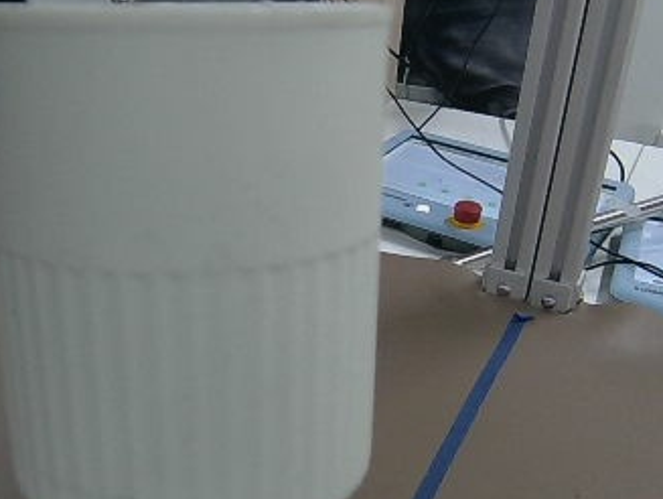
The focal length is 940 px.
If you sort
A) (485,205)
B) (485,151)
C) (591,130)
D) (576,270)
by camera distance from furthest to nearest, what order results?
(485,151) > (485,205) > (576,270) > (591,130)

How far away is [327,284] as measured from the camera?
0.21 m

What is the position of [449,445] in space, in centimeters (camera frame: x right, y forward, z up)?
(6.8, 54.3, -11.3)

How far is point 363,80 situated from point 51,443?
0.11 metres

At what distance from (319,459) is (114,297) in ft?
0.21

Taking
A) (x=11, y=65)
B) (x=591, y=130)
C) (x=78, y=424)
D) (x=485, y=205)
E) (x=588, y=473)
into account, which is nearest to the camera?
(x=11, y=65)

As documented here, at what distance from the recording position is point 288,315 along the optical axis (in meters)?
0.20

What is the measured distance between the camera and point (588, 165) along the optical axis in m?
0.63

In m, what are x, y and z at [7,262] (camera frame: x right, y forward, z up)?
(-0.072, 0.205, -0.003)

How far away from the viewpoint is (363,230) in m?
0.22

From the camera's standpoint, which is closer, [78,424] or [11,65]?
[11,65]

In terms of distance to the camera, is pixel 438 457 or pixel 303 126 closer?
pixel 303 126

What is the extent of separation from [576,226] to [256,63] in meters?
0.51

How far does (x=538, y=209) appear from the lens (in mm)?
658

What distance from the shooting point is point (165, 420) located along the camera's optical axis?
204 millimetres

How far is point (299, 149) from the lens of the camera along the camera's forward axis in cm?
19.5

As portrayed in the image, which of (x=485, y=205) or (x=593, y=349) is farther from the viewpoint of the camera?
(x=485, y=205)

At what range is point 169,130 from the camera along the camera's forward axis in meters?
0.18

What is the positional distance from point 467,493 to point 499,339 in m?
0.16

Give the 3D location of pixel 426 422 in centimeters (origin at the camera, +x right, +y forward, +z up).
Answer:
(5.7, 56.1, -10.4)

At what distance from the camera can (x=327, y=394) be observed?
8.66 inches

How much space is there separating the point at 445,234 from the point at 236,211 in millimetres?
794

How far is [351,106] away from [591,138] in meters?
0.46
